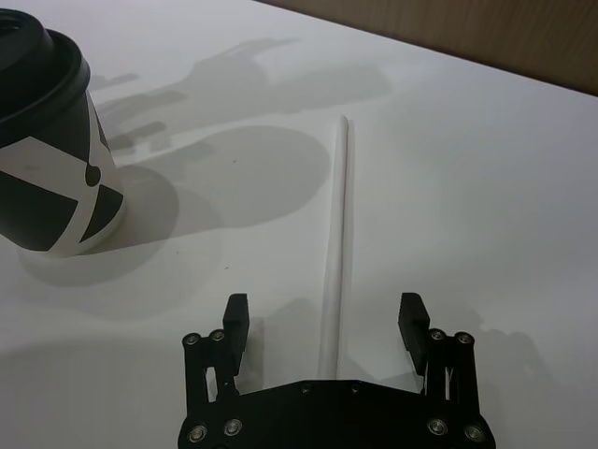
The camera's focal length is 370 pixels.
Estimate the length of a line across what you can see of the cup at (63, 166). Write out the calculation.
Physical span ≈ 11.0 cm
Opposite edges: (63, 35), (63, 253)
Span in pixels = 253 − 35 = 218 px
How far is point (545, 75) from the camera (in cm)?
32.2
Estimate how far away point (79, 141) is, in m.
0.168
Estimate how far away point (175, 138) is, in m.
0.275
